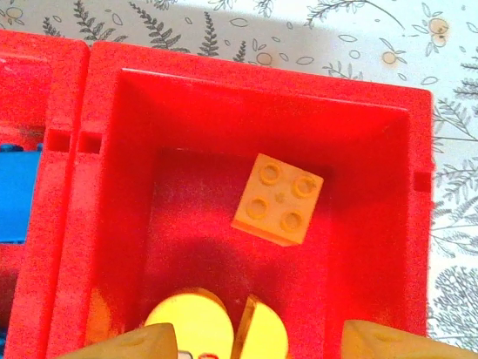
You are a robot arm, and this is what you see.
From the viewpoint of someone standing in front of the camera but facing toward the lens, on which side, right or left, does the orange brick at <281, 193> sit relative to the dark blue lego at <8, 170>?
left

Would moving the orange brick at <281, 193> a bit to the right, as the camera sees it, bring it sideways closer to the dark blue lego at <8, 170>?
no

